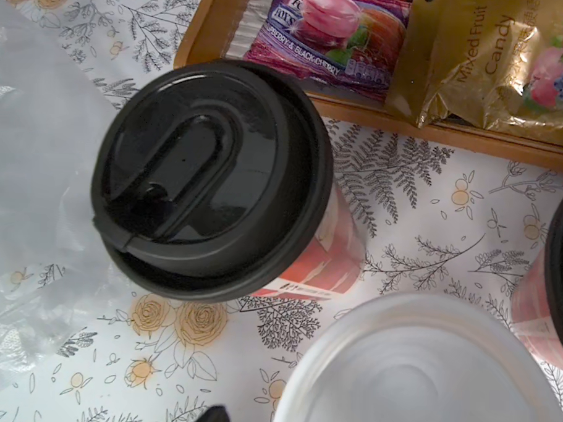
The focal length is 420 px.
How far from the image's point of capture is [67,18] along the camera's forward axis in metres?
0.48

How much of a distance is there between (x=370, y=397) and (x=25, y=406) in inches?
13.13

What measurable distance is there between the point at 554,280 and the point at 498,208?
18.3 cm

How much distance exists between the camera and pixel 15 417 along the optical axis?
36.9 centimetres

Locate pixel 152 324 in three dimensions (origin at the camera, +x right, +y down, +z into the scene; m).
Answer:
(-0.089, 0.078, 0.353)

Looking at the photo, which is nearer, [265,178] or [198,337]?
[265,178]

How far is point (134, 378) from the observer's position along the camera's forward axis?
13.62 inches

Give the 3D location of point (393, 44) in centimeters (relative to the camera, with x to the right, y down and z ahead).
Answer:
(8.9, -12.4, 31.4)

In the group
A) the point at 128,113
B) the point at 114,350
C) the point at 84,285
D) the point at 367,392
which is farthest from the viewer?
the point at 84,285

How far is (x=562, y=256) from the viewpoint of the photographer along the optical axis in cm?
11.7

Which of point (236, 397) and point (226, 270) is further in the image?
point (236, 397)

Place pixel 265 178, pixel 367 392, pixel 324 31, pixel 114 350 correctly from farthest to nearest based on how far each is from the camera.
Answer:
pixel 114 350 → pixel 324 31 → pixel 265 178 → pixel 367 392

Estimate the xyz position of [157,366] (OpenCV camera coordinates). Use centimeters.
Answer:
(-8.3, 10.4, 34.2)

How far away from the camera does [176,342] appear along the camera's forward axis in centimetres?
34.2

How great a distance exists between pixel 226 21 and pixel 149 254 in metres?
0.29

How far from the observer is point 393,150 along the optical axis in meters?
0.32

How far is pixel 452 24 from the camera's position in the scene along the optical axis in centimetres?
27.3

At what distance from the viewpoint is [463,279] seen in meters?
0.28

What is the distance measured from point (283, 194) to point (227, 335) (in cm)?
20.8

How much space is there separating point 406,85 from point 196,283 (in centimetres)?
20.3

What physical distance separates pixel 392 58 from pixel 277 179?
21.8 cm

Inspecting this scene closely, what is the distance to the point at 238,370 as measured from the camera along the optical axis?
320mm

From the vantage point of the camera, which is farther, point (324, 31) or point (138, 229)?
point (324, 31)
